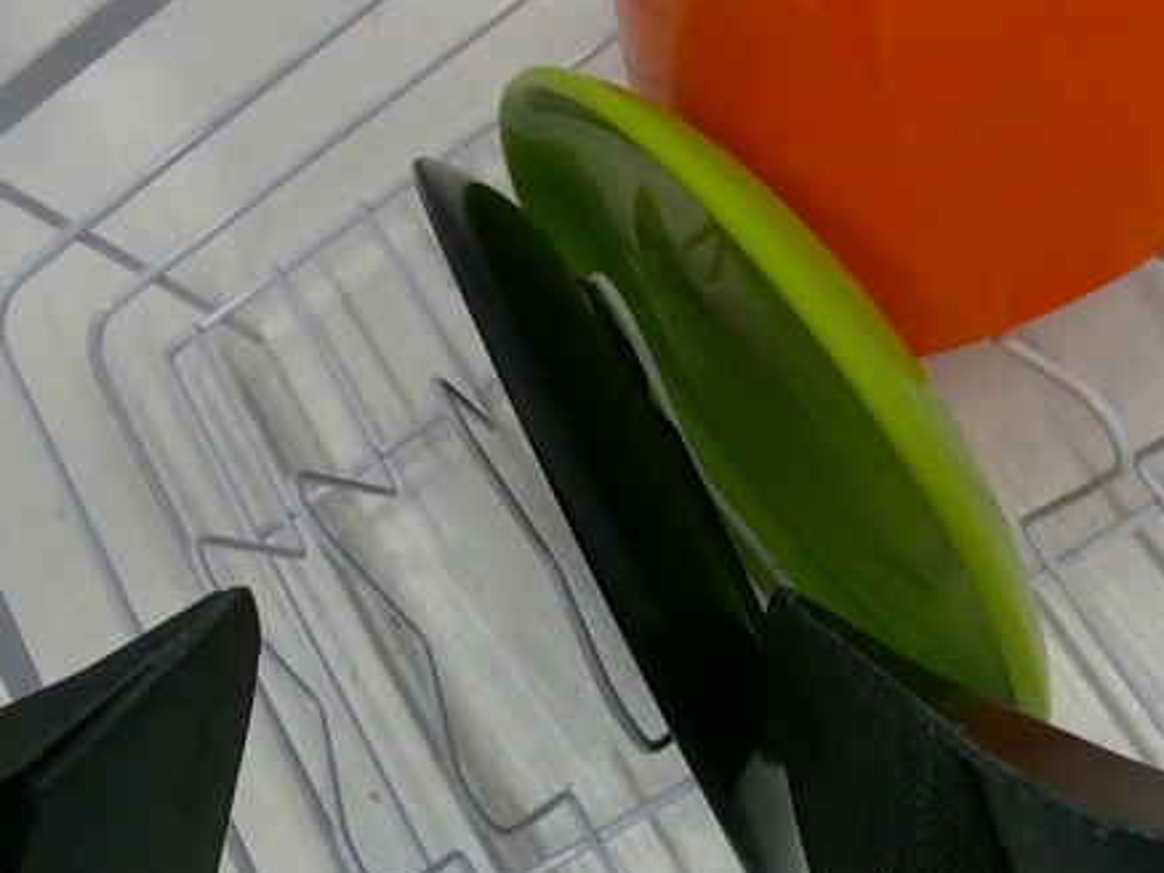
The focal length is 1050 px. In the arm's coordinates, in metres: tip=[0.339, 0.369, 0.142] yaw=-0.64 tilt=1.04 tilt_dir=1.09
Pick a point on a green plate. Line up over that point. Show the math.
Green plate: at (837, 461)
Going straight down, the gripper lands at: (634, 594)
Gap right in the image ≈ 0.047 m
Gap up in the image ≈ 0.016 m
Image right, in the arm's axes = (cos(yaw), sin(yaw)) = (cos(-0.64), sin(-0.64)) = (0.802, -0.597)
Image up, in the arm's axes = (-sin(yaw), cos(yaw)) = (0.597, 0.802)
Move = gap right × image right + gap up × image up = 0.047 × (0.802, -0.597) + 0.016 × (0.597, 0.802) = (0.047, -0.015) m
Goal = tip + move = (0.339, 0.369) + (0.047, -0.015) = (0.386, 0.354) m
Length of the move = √(0.047² + (-0.015)²) = 0.049 m
Already lined up (within 0.02 m)? 0.049 ≥ 0.02, so no
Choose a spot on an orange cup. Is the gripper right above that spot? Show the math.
Orange cup: at (973, 27)
Going straight down, the gripper lands at: (634, 594)
Gap right in the image ≈ 0.067 m
Gap up in the image ≈ 0.075 m
Image right, in the arm's axes = (cos(yaw), sin(yaw)) = (cos(-0.64), sin(-0.64)) = (0.802, -0.597)
Image up, in the arm's axes = (-sin(yaw), cos(yaw)) = (0.597, 0.802)
Move = gap right × image right + gap up × image up = 0.067 × (0.802, -0.597) + 0.075 × (0.597, 0.802) = (0.099, 0.020) m
Goal = tip + move = (0.339, 0.369) + (0.099, 0.020) = (0.438, 0.389) m
Length of the move = √(0.099² + 0.020²) = 0.101 m
Lined up (within 0.02 m)? 0.101 ≥ 0.02, so no
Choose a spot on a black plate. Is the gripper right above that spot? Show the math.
Black plate: at (616, 467)
Going straight down, the gripper lands at: (634, 594)
Gap right in the image ≈ 0.019 m
Gap up in the image ≈ 0.014 m
Image right, in the arm's axes = (cos(yaw), sin(yaw)) = (cos(-0.64), sin(-0.64)) = (0.802, -0.597)
Image up, in the arm's axes = (-sin(yaw), cos(yaw)) = (0.597, 0.802)
Move = gap right × image right + gap up × image up = 0.019 × (0.802, -0.597) + 0.014 × (0.597, 0.802) = (0.024, 0.000) m
Goal = tip + move = (0.339, 0.369) + (0.024, 0.000) = (0.363, 0.369) m
Length of the move = √(0.024² + 0.000²) = 0.024 m
Lined up (within 0.02 m)? 0.024 ≥ 0.02, so no
